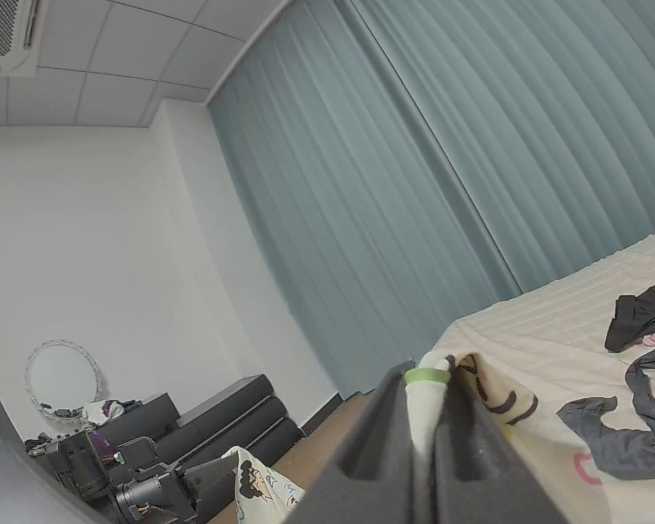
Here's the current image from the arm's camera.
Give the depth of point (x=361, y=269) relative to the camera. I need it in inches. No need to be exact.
78
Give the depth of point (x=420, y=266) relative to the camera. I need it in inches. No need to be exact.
67
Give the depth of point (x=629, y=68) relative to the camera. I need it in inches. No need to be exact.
28
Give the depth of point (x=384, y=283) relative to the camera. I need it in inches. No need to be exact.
75
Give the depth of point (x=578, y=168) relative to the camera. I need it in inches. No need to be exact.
40
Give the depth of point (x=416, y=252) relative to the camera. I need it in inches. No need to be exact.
67
